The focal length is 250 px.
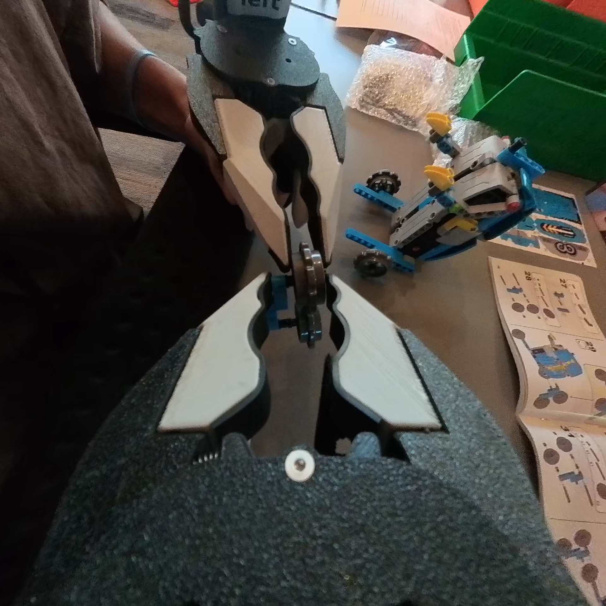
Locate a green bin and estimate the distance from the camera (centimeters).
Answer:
[541, 115], 33.1 centimeters

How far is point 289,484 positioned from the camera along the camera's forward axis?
0.162ft

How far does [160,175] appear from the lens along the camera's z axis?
1.105 m

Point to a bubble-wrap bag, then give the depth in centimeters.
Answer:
(394,85), 36.6 centimeters

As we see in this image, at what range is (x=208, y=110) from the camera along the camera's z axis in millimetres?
137

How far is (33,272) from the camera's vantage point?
0.185 meters

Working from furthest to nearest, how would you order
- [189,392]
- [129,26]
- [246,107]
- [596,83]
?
[129,26] → [596,83] → [246,107] → [189,392]

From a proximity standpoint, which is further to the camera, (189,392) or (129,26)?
(129,26)

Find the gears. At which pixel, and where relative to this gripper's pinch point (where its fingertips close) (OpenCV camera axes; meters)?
(309,285), offset (0.004, 0.006, -0.028)

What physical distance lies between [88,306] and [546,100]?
22.07 inches

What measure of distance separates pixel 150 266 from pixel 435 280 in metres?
0.295

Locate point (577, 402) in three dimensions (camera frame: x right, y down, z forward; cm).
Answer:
(27.0, 9.8, 25.0)

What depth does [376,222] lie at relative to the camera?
1.018 feet

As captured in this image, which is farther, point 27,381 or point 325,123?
point 27,381

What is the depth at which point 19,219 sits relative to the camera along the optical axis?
0.166m

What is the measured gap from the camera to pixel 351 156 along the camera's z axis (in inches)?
13.54

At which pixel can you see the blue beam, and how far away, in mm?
[279, 302], 146 mm

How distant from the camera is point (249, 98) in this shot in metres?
0.155

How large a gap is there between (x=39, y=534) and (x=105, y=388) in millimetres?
86

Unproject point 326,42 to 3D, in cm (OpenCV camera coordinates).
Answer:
(4.0, -44.2, 43.0)

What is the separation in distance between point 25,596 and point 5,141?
0.735 ft
